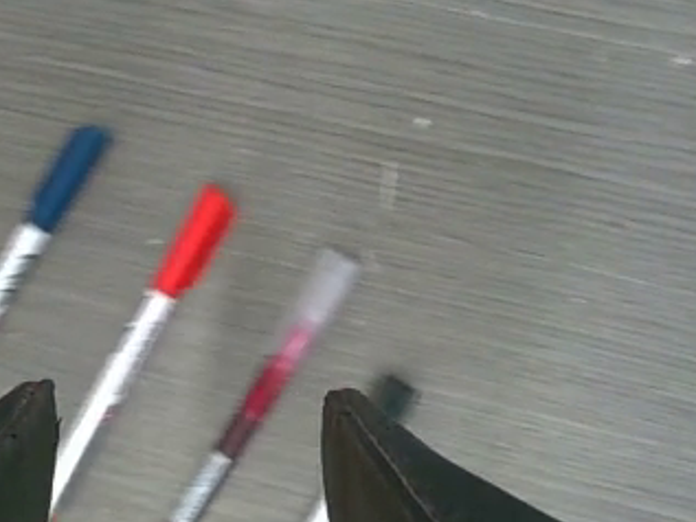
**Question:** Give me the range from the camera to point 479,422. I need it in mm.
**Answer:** It's about 311 mm away.

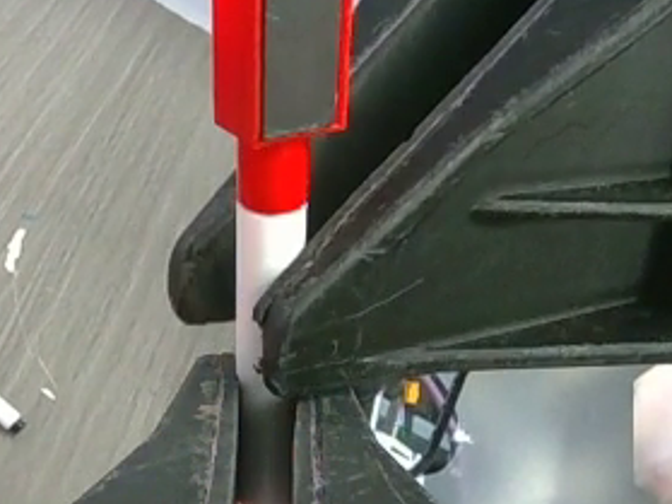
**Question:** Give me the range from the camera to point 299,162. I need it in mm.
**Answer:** It's about 116 mm away.

